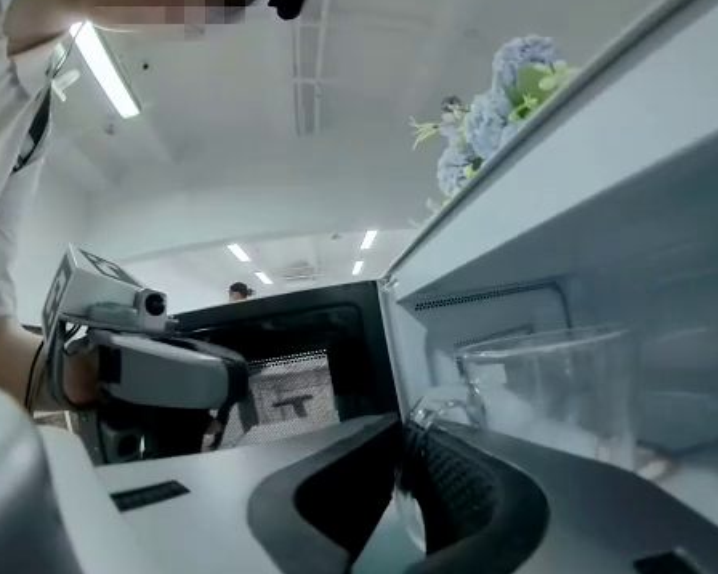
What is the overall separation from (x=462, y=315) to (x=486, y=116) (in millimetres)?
194

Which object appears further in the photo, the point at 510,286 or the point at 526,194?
the point at 510,286

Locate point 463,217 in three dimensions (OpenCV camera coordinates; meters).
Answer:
(0.047, -0.033, 0.102)

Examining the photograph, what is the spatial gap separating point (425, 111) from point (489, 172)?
3.253 metres

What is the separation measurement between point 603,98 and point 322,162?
10.004 ft

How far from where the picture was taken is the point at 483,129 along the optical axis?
0.109m

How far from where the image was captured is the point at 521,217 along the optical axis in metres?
0.069

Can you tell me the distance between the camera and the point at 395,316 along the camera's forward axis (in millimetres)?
236

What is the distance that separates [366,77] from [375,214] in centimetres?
149.2

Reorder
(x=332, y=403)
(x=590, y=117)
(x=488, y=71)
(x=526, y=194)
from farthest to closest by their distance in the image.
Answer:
(x=488, y=71) → (x=332, y=403) → (x=526, y=194) → (x=590, y=117)

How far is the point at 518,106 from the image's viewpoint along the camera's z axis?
0.281 feet

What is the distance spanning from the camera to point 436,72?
1982 mm

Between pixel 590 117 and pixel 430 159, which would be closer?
pixel 590 117

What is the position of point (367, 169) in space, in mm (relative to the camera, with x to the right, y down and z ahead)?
(66, -1403, 2757)

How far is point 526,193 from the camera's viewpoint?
0.064m

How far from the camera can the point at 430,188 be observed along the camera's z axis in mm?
2830

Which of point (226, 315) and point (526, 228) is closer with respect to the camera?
point (526, 228)

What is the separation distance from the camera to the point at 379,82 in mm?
2127

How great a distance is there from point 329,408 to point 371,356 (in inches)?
2.91

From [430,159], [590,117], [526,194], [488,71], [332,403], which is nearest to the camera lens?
[590,117]

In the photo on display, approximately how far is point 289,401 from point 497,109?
0.301 meters

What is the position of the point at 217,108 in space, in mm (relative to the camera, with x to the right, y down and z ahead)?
(-1539, -1799, 2099)

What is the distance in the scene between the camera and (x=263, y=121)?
2357mm
